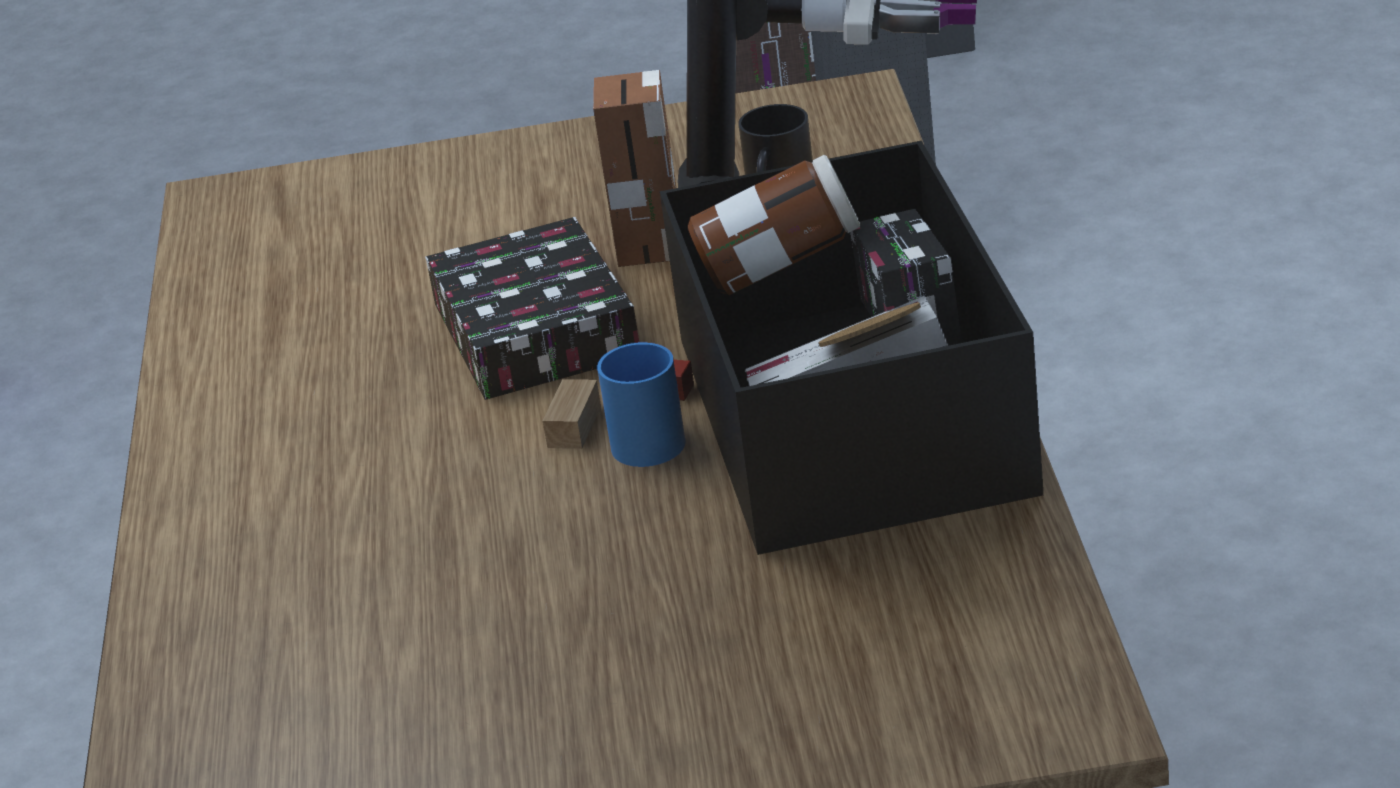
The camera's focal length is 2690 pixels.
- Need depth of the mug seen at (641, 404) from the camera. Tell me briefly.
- Maybe 8.1ft.
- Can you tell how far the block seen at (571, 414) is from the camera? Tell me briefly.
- Its depth is about 8.3ft.
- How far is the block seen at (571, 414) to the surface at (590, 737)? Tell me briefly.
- I get 1.4ft.
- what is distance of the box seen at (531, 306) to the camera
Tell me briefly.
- Estimated at 8.7ft.
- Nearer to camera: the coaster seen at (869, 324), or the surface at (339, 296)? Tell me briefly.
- The coaster seen at (869, 324) sits closer.
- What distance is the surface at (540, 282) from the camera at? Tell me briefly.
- About 8.8ft.
